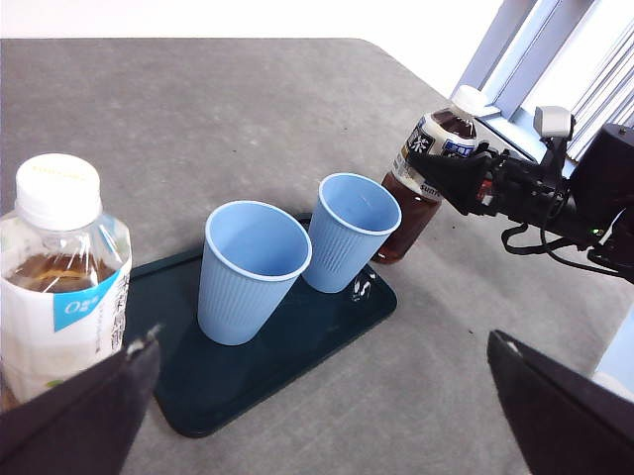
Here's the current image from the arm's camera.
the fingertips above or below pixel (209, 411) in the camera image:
Above.
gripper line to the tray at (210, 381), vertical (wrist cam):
Down: 16.7 centimeters.
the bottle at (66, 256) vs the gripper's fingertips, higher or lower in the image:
Higher.
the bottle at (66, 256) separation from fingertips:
13.4 centimeters.
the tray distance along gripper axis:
19.8 centimeters.
